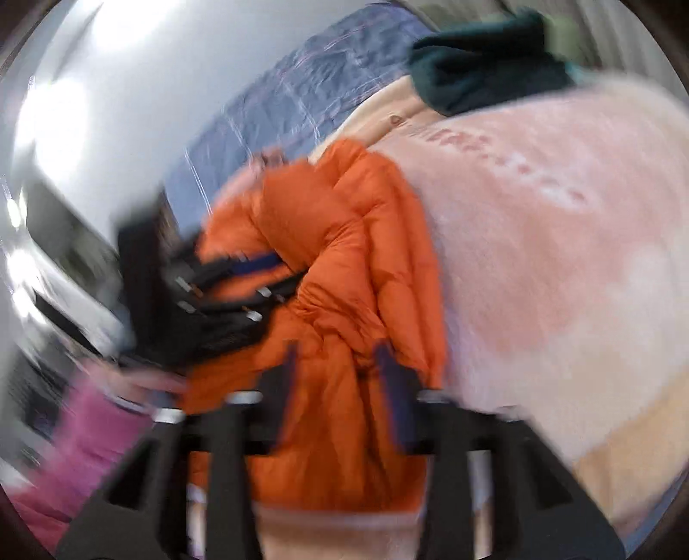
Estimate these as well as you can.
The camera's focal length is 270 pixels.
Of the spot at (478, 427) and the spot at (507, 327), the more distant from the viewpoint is the spot at (507, 327).
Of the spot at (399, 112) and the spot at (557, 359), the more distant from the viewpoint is the spot at (399, 112).
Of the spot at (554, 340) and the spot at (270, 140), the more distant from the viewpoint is the spot at (270, 140).
